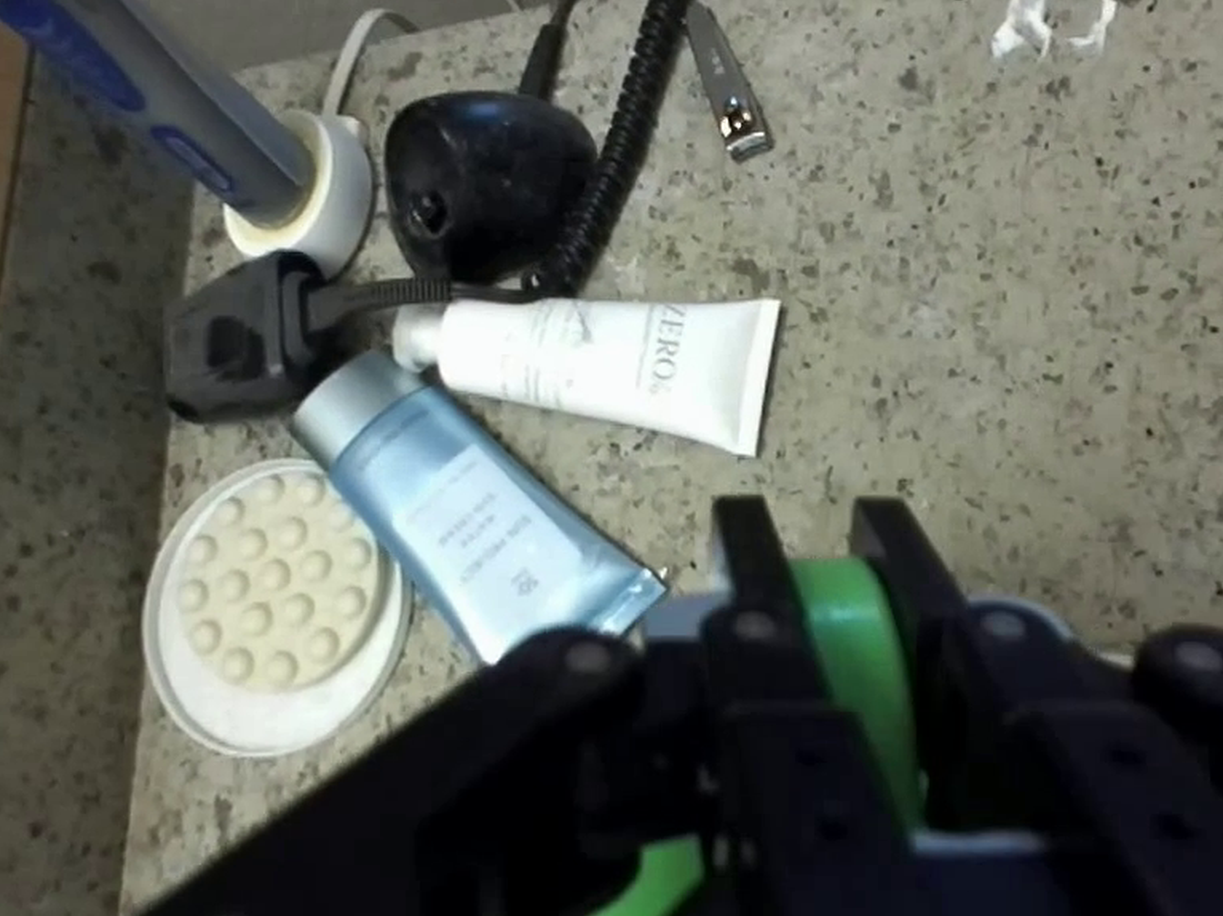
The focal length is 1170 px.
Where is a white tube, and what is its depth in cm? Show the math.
Pixel: (599, 364)
Endpoints: (398, 320), (768, 379)
Apparent size = √((768 - 398)² + (379 - 320)²) = 375 px
Actual size ≈ 11.2 cm
Depth = focal length · actual size / apparent size = 1170 · 11.2 / 375 = 34.9 cm
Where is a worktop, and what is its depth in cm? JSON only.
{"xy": [998, 350], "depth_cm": 32.1}
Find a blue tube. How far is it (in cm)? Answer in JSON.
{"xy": [487, 506], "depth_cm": 33.7}
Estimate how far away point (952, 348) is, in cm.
32.5
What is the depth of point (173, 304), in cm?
38.3
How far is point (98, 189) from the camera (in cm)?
37.7
